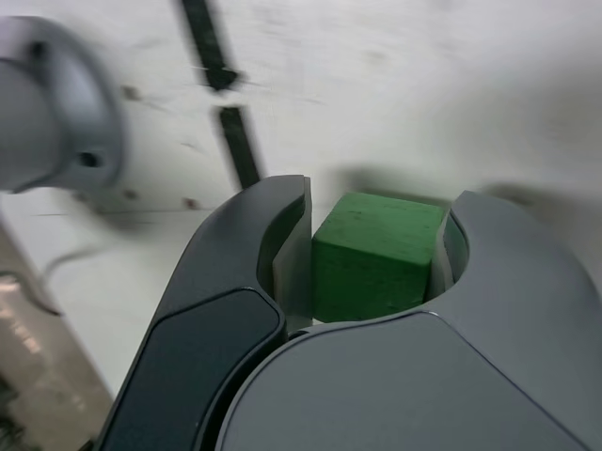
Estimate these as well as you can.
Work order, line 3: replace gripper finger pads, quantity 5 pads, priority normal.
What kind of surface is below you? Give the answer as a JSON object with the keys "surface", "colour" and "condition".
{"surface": "flat tabletop", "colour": "white", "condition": "marked with scuffs and small dark spots"}
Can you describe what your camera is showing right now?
A grey gripper is holding a green block between its fingers above a white surface with black strips on it, and a round grey object stands at the upper left.
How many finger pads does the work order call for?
The work order calls for 5 pads.
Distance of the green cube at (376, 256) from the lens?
It's roughly 112 mm from the lens.
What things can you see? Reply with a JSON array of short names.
["green block", "grey gripper", "black strips", "round grey object with dark holes", "white surface", "dark cable"]
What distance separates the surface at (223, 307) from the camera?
Maybe 73 mm.
